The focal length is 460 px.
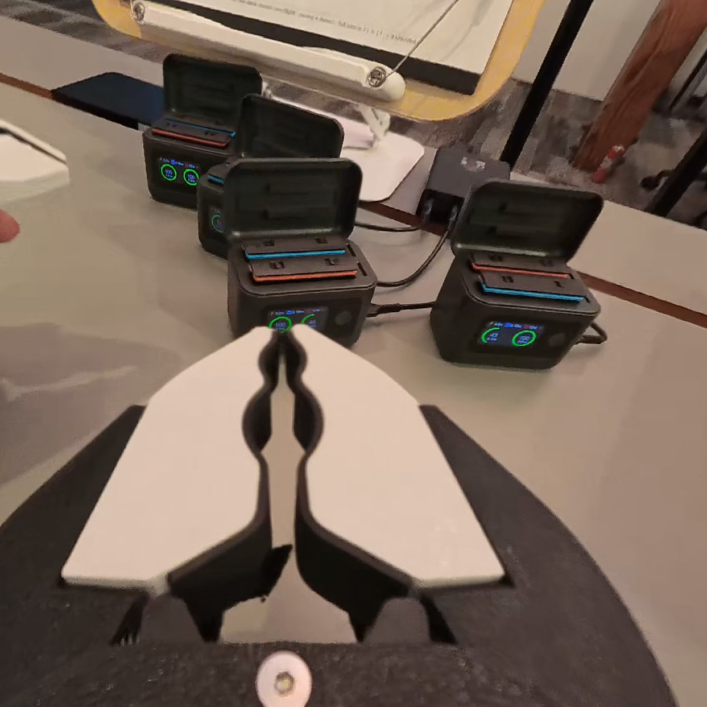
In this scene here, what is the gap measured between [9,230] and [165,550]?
0.591ft

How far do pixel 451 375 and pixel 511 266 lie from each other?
0.225 feet

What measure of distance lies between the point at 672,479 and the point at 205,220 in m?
0.31

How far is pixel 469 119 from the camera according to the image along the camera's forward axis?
2.75m

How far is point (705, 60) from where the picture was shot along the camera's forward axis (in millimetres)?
3438

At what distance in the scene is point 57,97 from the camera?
456 mm

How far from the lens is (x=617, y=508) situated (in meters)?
0.24

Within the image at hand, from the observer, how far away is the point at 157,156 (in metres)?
0.32

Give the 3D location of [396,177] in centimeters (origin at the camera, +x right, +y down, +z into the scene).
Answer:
(3.5, -16.5, 44.7)

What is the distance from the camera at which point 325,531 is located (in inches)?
2.73

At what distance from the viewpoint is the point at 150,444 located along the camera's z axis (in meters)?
0.08

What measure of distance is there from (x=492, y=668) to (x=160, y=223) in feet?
1.14

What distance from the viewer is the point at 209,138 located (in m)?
0.32

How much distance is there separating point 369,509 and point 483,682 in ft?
0.09

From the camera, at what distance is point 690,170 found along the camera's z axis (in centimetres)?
167.8

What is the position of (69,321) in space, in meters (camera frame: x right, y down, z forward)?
(-0.167, -0.018, 0.244)

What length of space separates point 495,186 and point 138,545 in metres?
0.26

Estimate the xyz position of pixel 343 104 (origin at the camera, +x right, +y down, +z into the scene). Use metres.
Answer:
(-0.079, -1.268, 2.385)
